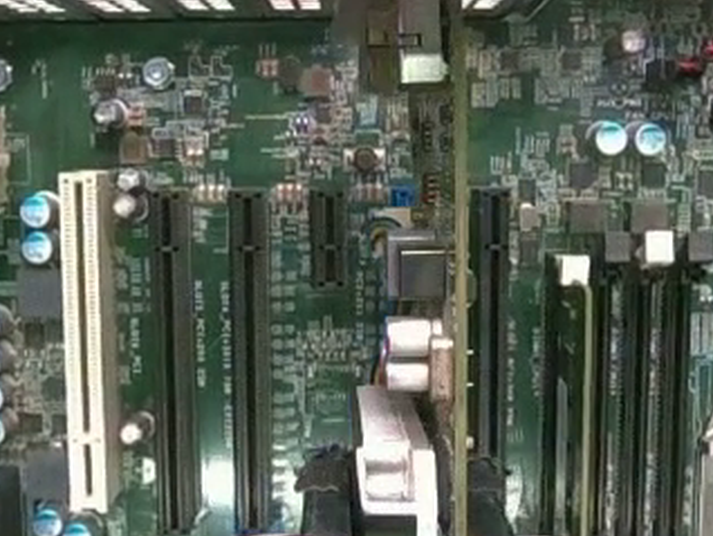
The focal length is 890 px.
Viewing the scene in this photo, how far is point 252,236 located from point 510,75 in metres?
0.078

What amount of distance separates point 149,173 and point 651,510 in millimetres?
160

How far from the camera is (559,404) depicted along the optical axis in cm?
22.4

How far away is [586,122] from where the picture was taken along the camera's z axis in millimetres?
226

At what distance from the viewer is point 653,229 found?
0.732 feet

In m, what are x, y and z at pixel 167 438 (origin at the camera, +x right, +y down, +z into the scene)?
(-0.050, 0.045, 0.235)

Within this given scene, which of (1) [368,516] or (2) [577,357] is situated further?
(2) [577,357]

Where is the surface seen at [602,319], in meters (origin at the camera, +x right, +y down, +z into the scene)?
(0.063, 0.013, 0.230)

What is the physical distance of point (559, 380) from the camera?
0.223 metres

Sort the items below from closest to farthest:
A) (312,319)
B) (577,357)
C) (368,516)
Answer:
(368,516)
(577,357)
(312,319)

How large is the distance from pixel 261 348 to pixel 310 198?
4.1 cm

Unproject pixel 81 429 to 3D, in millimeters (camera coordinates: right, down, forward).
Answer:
(-69, 40, 223)

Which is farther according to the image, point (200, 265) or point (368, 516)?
point (200, 265)

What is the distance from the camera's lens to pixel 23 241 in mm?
224

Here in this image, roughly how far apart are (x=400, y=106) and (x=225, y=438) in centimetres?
9.8

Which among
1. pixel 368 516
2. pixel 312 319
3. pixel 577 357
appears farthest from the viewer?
pixel 312 319

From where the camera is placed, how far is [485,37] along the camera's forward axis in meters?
0.223

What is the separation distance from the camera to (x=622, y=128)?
0.218 m

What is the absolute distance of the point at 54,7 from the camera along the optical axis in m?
0.200

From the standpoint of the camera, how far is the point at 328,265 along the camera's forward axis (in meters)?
0.224
